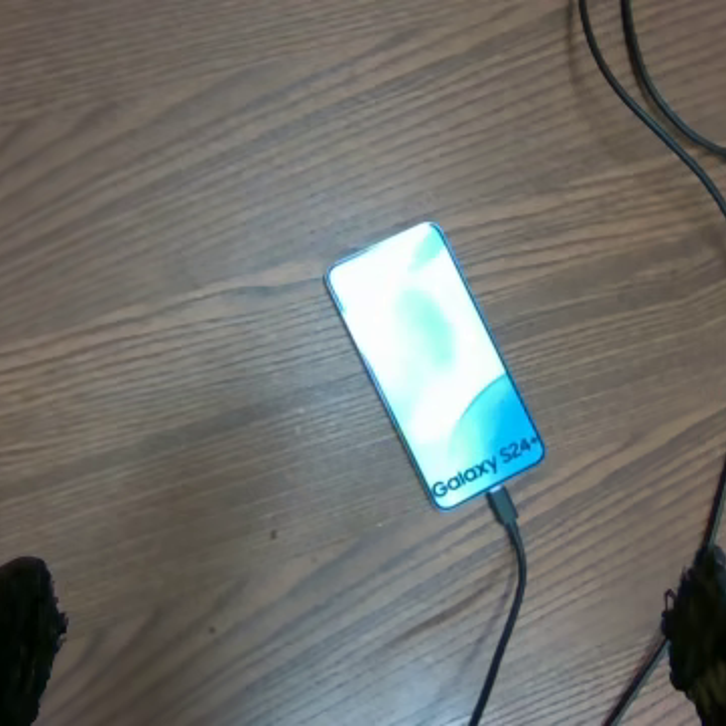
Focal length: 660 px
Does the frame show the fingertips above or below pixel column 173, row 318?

below

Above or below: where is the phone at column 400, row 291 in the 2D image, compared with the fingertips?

above

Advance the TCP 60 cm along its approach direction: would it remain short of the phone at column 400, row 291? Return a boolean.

false

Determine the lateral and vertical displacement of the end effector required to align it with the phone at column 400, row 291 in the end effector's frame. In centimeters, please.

1.4 cm right and 5.9 cm down

